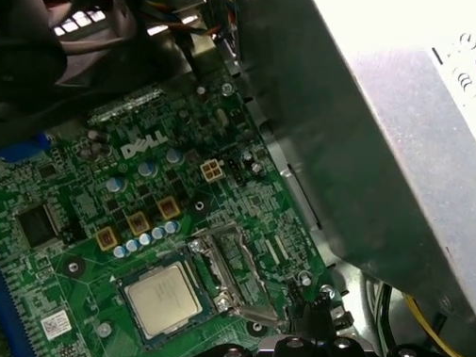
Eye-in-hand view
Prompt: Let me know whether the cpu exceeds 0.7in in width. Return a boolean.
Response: true

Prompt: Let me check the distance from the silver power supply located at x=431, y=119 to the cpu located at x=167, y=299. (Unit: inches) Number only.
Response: 6.8

